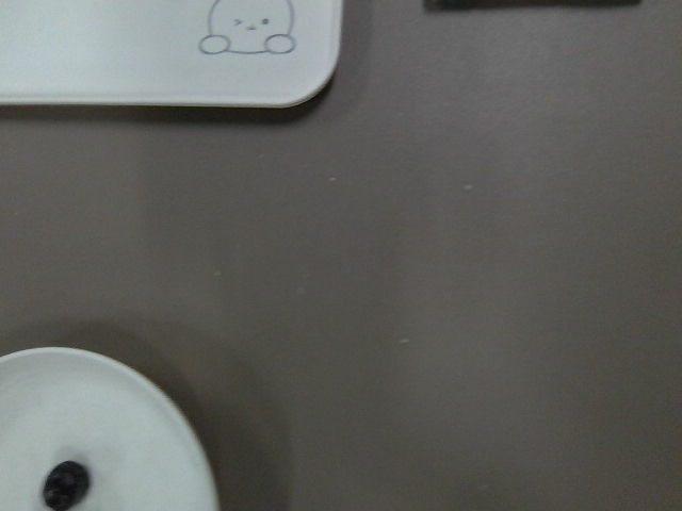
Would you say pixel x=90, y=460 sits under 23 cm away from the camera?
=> No
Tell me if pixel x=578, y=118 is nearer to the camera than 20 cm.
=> No
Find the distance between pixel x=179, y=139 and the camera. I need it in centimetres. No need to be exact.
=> 30
